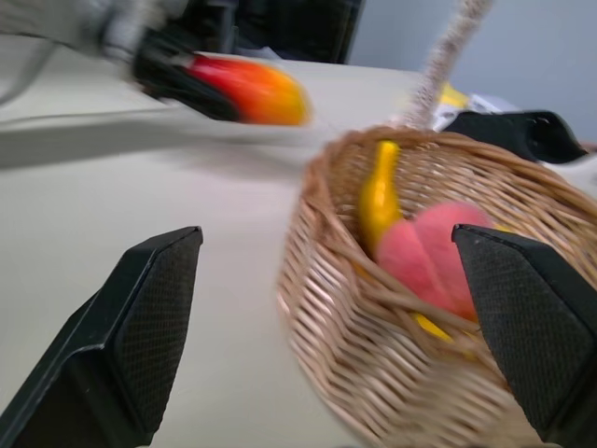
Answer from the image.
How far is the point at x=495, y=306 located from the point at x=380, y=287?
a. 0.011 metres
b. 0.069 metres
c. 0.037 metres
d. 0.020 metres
b
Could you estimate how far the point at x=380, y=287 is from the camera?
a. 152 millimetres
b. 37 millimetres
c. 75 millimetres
a
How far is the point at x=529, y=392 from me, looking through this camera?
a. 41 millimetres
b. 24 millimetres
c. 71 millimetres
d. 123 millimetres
c
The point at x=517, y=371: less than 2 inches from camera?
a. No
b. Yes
a
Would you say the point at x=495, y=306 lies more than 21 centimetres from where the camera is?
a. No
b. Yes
a
